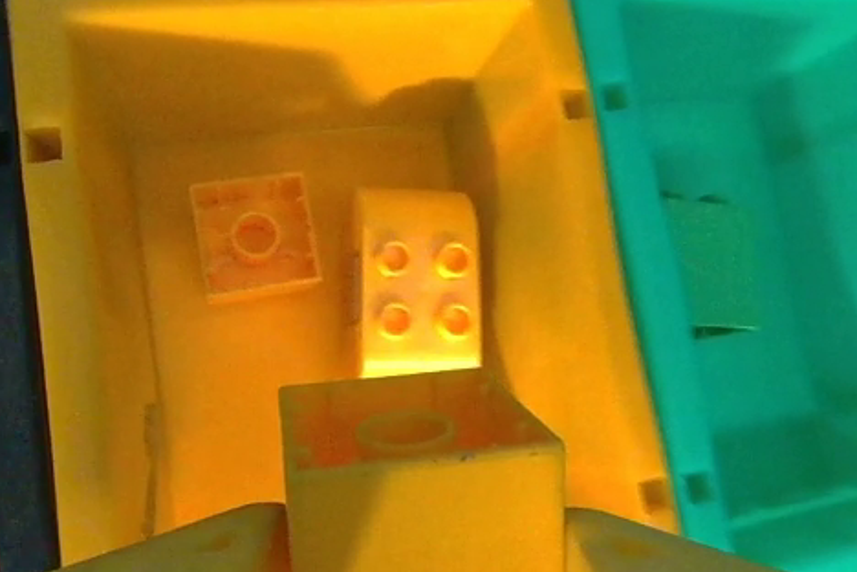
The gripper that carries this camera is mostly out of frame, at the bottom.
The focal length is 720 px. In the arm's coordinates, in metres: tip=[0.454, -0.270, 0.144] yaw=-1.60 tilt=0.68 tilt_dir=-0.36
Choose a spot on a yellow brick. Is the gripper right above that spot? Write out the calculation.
Yellow brick: at (414, 450)
Where the gripper would land: (419, 545)
Gap right in the picture ≈ -0.004 m
Gap up in the picture ≈ 0.013 m
Picture right, in the arm's axes = (cos(yaw), sin(yaw)) = (cos(-1.60), sin(-1.60)) = (-0.029, -1.000)
Picture up, in the arm's axes = (-sin(yaw), cos(yaw)) = (1.000, -0.029)
Move = gap right × picture right + gap up × picture up = -0.004 × (-0.029, -1.000) + 0.013 × (1.000, -0.029) = (0.013, 0.004) m
Goal = tip + move = (0.454, -0.270) + (0.013, 0.004) = (0.467, -0.266) m
Length of the move = √(0.013² + 0.004²) = 0.014 m
Lined up (within 0.02 m)? 0.014 < 0.02, so yes
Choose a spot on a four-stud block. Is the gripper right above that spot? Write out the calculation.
Four-stud block: at (414, 285)
Where the gripper would land: (419, 545)
Gap right in the picture ≈ 0.020 m
Gap up in the picture ≈ 0.049 m
Picture right, in the arm's axes = (cos(yaw), sin(yaw)) = (cos(-1.60), sin(-1.60)) = (-0.029, -1.000)
Picture up, in the arm's axes = (-sin(yaw), cos(yaw)) = (1.000, -0.029)
Move = gap right × picture right + gap up × picture up = 0.020 × (-0.029, -1.000) + 0.049 × (1.000, -0.029) = (0.048, -0.021) m
Goal = tip + move = (0.454, -0.270) + (0.048, -0.021) = (0.502, -0.291) m
Length of the move = √(0.048² + (-0.021)²) = 0.052 m
Lined up (within 0.02 m)? 0.052 ≥ 0.02, so no
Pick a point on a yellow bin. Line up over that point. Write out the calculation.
Yellow bin: at (101, 66)
Where the gripper would land: (419, 545)
Gap right in the picture ≈ -0.056 m
Gap up in the picture ≈ 0.090 m
Picture right, in the arm's axes = (cos(yaw), sin(yaw)) = (cos(-1.60), sin(-1.60)) = (-0.029, -1.000)
Picture up, in the arm's axes = (-sin(yaw), cos(yaw)) = (1.000, -0.029)
Move = gap right × picture right + gap up × picture up = -0.056 × (-0.029, -1.000) + 0.090 × (1.000, -0.029) = (0.092, 0.053) m
Goal = tip + move = (0.454, -0.270) + (0.092, 0.053) = (0.546, -0.217) m
Length of the move = √(0.092² + 0.053²) = 0.106 m
Lined up already (within 0.02 m)? 0.106 ≥ 0.02, so no
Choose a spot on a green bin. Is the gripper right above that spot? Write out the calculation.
Green bin: at (850, 121)
Where the gripper would land: (419, 545)
Gap right in the picture ≈ 0.162 m
Gap up in the picture ≈ 0.107 m
Picture right, in the arm's axes = (cos(yaw), sin(yaw)) = (cos(-1.60), sin(-1.60)) = (-0.029, -1.000)
Picture up, in the arm's axes = (-sin(yaw), cos(yaw)) = (1.000, -0.029)
Move = gap right × picture right + gap up × picture up = 0.162 × (-0.029, -1.000) + 0.107 × (1.000, -0.029) = (0.102, -0.165) m
Goal = tip + move = (0.454, -0.270) + (0.102, -0.165) = (0.556, -0.435) m
Length of the move = √(0.102² + (-0.165)²) = 0.194 m
Lined up (within 0.02 m)? 0.194 ≥ 0.02, so no
